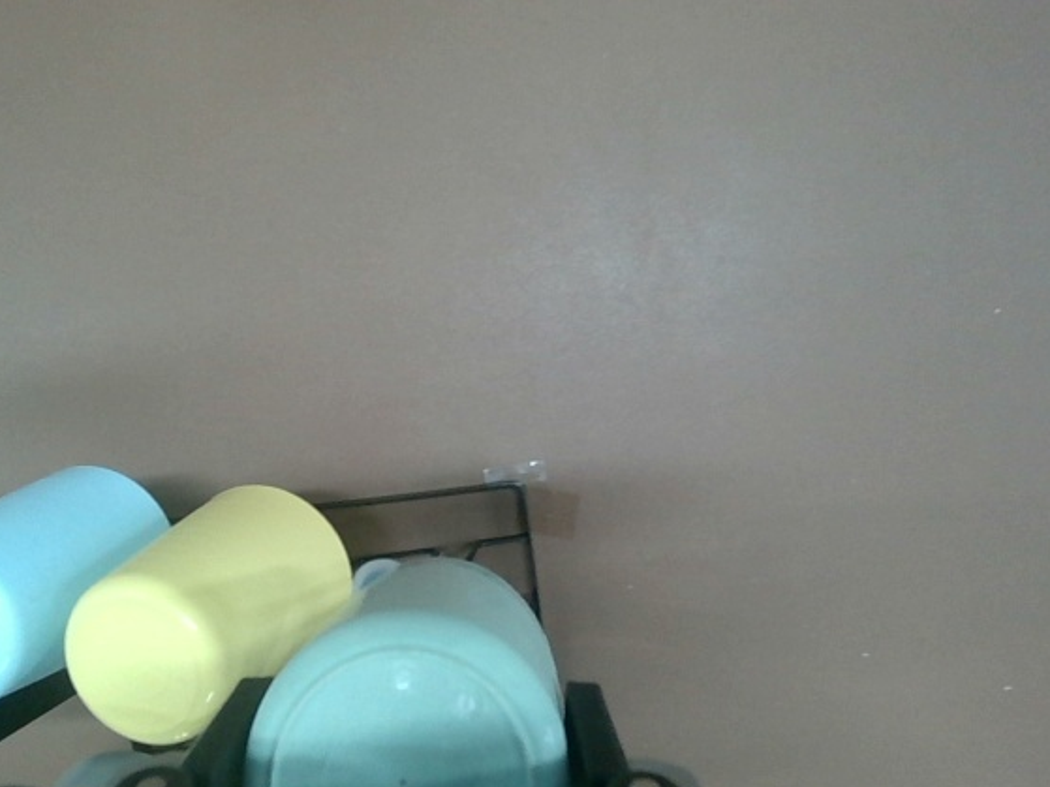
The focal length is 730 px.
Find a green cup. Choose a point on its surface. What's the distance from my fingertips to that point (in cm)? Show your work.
Where the fingertips would meet: at (424, 716), depth ≈ 16.4 cm
Green cup: at (408, 750), depth ≈ 12.1 cm
Ahead = object depth − fingertip depth = 12.1 − 16.4 = -4.3 cm
Right of the fingertips ≈ 0.0 cm
Down from the fingertips ≈ -1.0 cm
Total distance = √(ahead² + right² + down²) = √((-4.3)² + 0.0² + (-1.0)²) = 4.4 cm
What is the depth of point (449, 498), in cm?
37.2
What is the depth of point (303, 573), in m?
0.268
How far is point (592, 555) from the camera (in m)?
0.370
